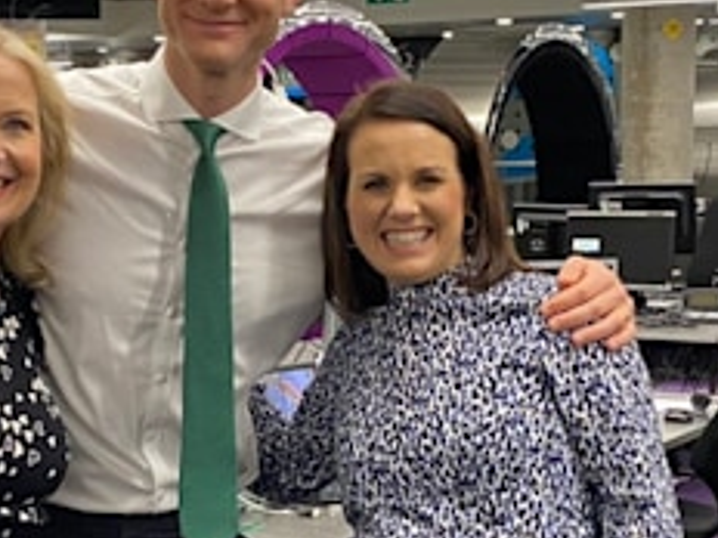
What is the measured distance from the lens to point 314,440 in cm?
222

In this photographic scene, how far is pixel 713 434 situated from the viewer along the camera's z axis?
482cm

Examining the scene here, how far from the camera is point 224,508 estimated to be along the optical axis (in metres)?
2.05

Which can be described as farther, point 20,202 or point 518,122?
point 518,122

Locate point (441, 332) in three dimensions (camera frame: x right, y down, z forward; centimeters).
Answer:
(10, 8, 203)

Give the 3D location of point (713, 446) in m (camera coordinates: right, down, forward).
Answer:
(1.02, 0.52, 4.82)

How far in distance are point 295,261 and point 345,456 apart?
284 millimetres

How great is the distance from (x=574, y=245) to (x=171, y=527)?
6743 mm

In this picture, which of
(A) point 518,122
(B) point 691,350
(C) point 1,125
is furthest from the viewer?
(A) point 518,122

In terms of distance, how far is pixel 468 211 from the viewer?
207cm

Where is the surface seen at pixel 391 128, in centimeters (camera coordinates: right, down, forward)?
(4, -17, 203)

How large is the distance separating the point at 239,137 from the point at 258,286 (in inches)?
7.6

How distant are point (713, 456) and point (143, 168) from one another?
3.11 metres

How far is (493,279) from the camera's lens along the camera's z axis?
205 centimetres

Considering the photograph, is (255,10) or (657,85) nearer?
(255,10)

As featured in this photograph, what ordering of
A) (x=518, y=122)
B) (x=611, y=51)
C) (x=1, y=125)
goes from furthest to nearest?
(x=611, y=51) → (x=518, y=122) → (x=1, y=125)

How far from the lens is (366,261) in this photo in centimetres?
209

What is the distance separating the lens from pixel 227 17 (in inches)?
80.1

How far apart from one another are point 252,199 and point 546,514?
1.84ft

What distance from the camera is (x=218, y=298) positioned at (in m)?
2.06

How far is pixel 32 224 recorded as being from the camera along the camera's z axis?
77.2 inches

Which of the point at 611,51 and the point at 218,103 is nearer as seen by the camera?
the point at 218,103

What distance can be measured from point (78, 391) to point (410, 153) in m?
0.50
